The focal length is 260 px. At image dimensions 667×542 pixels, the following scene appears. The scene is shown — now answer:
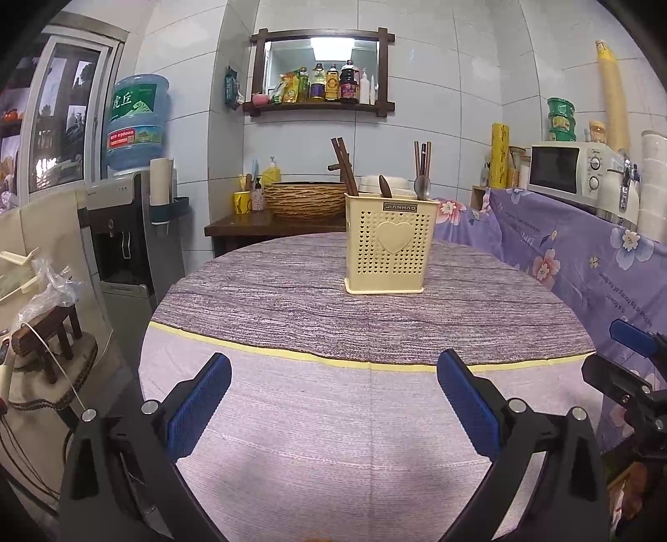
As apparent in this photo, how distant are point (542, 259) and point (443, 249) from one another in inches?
17.17

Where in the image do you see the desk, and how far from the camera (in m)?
(317, 421), 0.192 m

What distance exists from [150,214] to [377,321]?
2.811 feet

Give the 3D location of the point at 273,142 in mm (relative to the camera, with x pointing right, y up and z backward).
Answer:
(-322, 726, -1186)

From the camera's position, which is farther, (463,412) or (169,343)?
(169,343)

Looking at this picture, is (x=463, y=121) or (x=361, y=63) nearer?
(x=361, y=63)

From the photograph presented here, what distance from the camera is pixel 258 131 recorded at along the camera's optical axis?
1158 millimetres

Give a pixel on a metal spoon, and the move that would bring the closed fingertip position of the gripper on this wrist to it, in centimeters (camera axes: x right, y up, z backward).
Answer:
[422,186], offset (15.3, 19.5, -27.2)

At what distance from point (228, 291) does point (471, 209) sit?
90.5cm

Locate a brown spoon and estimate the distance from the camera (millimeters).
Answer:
[384, 186], 395 millimeters

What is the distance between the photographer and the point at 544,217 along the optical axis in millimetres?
693

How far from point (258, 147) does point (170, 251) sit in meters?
0.712

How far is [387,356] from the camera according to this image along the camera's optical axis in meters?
0.272

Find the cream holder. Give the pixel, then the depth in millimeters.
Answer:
(390, 246), 380 millimeters

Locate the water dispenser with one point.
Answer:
(125, 234)

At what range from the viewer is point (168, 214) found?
741 millimetres

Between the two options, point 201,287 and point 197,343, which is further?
point 201,287

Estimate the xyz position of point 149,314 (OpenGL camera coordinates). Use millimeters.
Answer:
(-713, -134, -795)

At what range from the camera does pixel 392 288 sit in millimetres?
413

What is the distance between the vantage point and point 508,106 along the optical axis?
961 millimetres

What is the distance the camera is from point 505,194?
0.936 metres

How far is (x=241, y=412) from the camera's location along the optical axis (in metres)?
0.193
